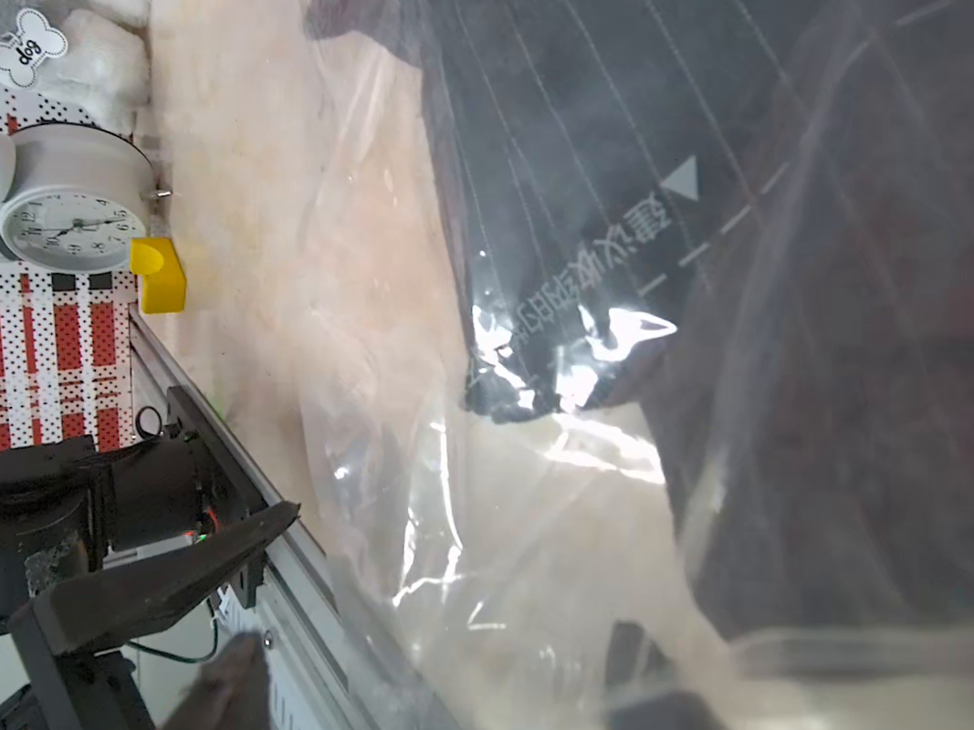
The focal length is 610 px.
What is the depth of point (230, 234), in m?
0.371
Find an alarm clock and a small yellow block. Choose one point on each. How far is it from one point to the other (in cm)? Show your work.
Alarm clock: pixel (54, 181), depth ≈ 43.8 cm
Small yellow block: pixel (158, 267), depth ≈ 47.6 cm
Gap in the image plane ≈ 7.9 cm
Depth gap = 47.6 − 43.8 = 3.8 cm
Distance = √(gap in the image plane² + depth gap²) = √(7.9² + 3.8²) = 8.8 cm
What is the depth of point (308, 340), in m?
0.287
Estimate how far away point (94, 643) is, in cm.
20.3
